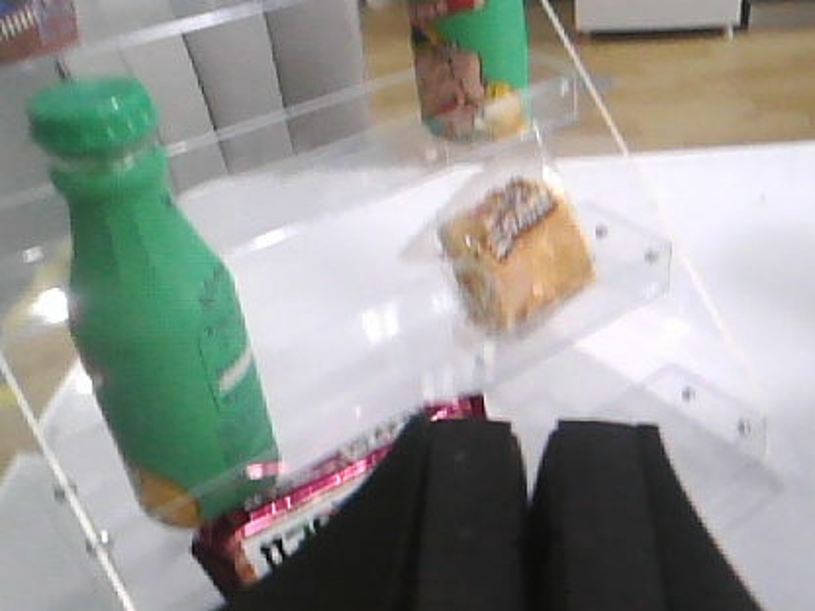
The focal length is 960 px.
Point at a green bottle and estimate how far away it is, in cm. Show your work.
Location: (155, 318)
Opposite edges: (76, 80), (220, 511)
Span in the image = √((220 - 76)² + (511 - 80)²) = 454 px
Actual span ≈ 19.1 cm
Depth = focal length · actual span / span in the image = 960 · 19.1 / 454 = 40.4 cm
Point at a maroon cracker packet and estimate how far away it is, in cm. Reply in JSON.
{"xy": [247, 543], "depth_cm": 39.8}
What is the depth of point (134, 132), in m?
0.348
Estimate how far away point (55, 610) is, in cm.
53.5
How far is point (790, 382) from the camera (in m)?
0.653
